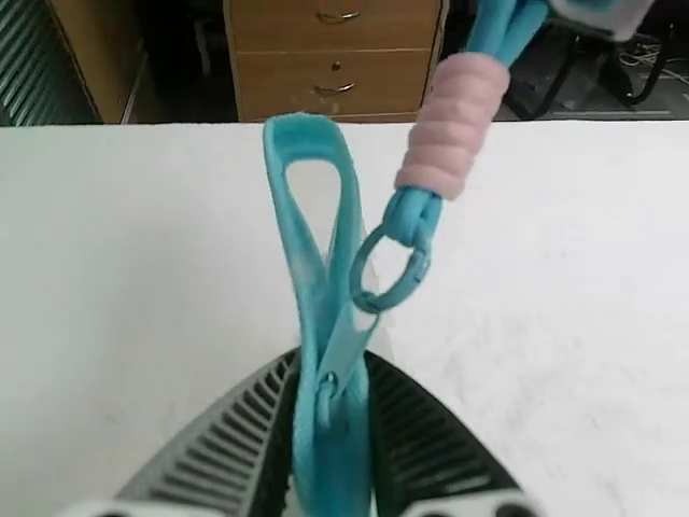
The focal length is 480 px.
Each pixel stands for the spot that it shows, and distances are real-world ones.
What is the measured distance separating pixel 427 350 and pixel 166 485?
29.2 cm

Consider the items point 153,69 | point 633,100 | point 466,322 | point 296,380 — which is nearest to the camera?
point 296,380

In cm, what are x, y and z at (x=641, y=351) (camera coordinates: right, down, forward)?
(21.9, 6.8, 36.1)

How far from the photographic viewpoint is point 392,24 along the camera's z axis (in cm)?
128.2

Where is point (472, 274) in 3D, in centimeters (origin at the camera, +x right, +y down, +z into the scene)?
(10.6, 1.2, 40.6)

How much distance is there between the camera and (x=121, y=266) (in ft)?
1.318

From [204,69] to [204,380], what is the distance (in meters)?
1.891

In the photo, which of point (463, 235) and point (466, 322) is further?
point (463, 235)

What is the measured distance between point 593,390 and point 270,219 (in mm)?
291

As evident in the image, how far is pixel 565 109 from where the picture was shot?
1.944 meters

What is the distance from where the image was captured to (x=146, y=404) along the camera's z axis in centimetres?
32.7

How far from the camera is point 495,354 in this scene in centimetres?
35.7

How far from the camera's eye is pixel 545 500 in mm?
295

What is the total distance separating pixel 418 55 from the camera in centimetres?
135.0

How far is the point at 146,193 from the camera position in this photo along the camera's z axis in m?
0.459

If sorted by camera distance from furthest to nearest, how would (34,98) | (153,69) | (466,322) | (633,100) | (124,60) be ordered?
(633,100)
(153,69)
(124,60)
(34,98)
(466,322)

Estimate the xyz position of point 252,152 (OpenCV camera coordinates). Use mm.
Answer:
(-96, -111, 504)

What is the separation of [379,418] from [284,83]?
1.391 metres

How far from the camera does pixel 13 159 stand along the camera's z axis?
48.3cm

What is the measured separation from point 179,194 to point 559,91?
196.7 cm

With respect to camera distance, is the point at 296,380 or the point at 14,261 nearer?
the point at 296,380

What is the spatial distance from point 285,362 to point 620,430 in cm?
29.3

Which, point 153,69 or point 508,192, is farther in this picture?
point 153,69
